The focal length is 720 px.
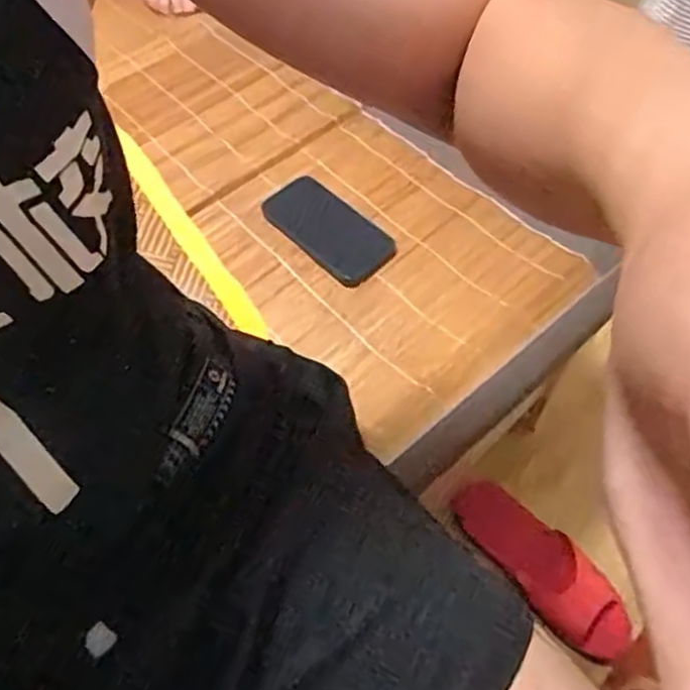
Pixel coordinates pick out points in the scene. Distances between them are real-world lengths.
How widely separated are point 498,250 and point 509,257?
0.014m

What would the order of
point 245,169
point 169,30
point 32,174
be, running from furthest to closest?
point 169,30 > point 245,169 > point 32,174

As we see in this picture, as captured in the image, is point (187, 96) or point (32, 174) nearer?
point (32, 174)

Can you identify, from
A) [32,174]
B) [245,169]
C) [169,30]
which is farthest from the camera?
[169,30]

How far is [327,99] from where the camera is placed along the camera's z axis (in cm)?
86.1

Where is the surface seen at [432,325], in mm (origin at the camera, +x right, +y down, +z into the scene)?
(84, -21, 698)

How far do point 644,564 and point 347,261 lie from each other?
64.6 cm

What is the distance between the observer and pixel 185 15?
966 millimetres

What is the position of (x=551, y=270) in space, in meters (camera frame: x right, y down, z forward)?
(0.205, -0.075, 0.713)

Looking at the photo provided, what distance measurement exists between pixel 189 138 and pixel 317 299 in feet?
0.914

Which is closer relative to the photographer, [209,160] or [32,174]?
[32,174]

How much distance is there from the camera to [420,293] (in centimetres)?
71.9

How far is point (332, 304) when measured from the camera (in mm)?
730

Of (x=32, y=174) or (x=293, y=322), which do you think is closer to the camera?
(x=32, y=174)

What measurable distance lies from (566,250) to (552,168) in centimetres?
51.9

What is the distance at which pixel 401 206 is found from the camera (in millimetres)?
782

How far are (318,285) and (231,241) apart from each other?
0.112 meters

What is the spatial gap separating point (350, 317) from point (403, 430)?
0.133 metres

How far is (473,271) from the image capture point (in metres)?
0.726

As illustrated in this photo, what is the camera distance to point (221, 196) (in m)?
0.798

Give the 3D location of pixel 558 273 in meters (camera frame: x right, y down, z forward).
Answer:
(0.211, -0.072, 0.711)

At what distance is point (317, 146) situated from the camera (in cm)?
82.3

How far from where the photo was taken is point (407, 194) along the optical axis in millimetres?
792
